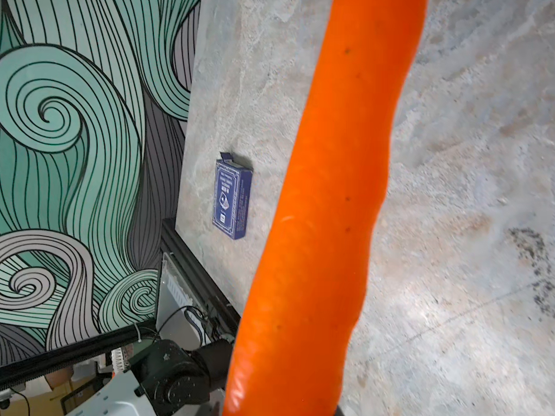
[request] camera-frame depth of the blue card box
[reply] 406 millimeters
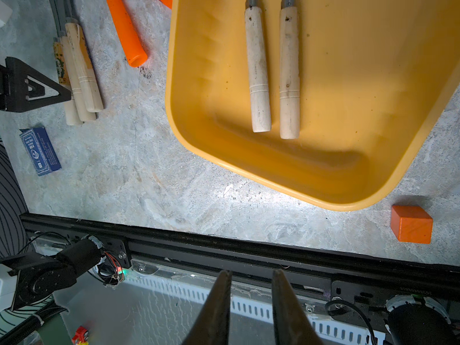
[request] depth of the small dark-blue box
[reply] 413 millimeters
